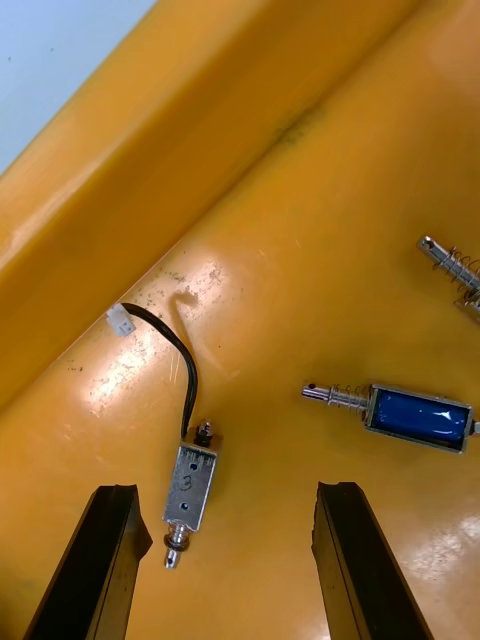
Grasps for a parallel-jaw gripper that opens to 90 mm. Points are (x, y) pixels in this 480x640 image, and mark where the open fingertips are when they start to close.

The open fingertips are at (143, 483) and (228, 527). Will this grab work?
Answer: Yes

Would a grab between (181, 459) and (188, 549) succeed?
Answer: No

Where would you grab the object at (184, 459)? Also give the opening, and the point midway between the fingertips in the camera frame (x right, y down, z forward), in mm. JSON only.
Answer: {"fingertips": [[144, 485], [237, 513]], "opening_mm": 37, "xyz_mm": [-15, 71, 146]}

